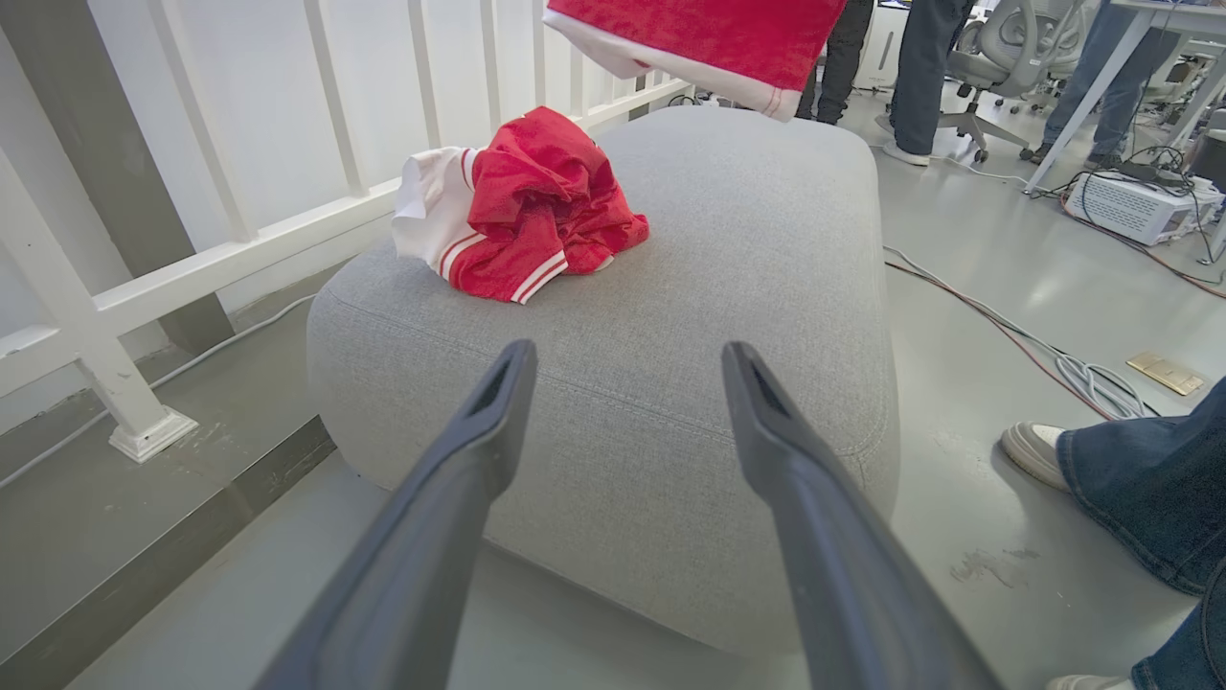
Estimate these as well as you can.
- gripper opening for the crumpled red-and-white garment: 11 centimetres
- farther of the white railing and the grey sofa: The white railing
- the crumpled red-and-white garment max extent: 19 centimetres
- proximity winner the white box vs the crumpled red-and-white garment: The crumpled red-and-white garment
